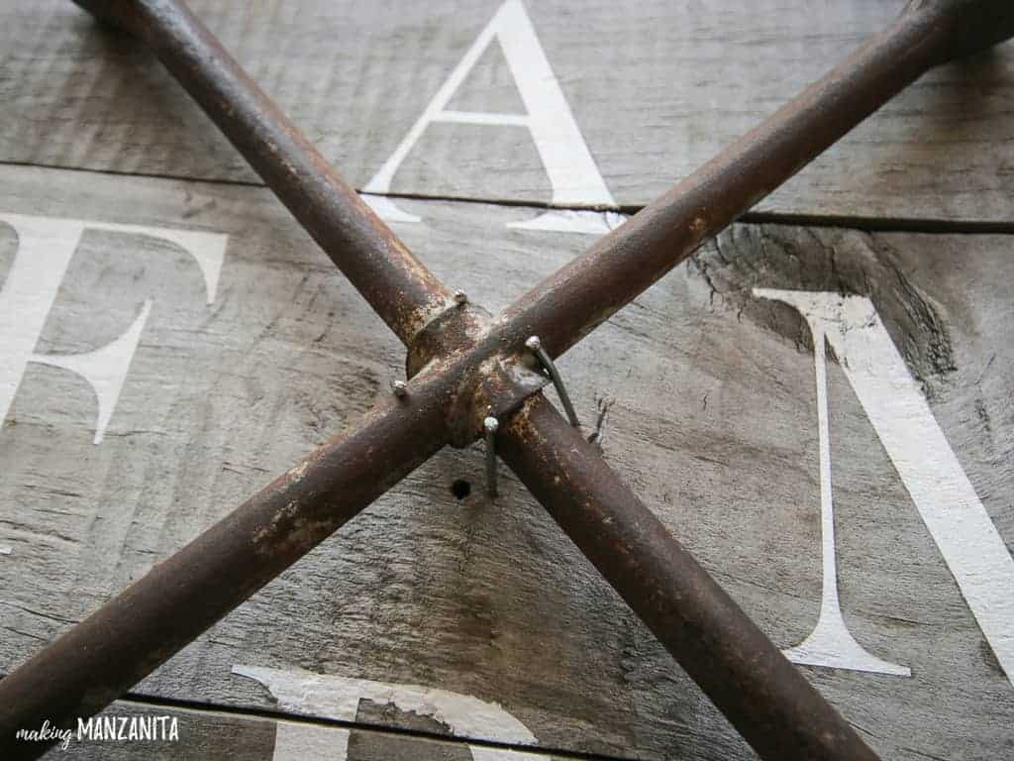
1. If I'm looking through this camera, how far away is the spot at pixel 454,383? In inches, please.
13.0 in or so.
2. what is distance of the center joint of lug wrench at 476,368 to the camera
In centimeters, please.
Estimated at 33.2 cm.
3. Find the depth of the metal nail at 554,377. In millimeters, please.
Somewhere near 341 mm.
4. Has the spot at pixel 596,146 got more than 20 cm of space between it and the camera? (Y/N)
Y.
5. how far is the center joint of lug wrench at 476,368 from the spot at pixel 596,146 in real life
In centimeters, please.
About 12.4 cm apart.
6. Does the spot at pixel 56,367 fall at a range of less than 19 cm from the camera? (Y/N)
N.
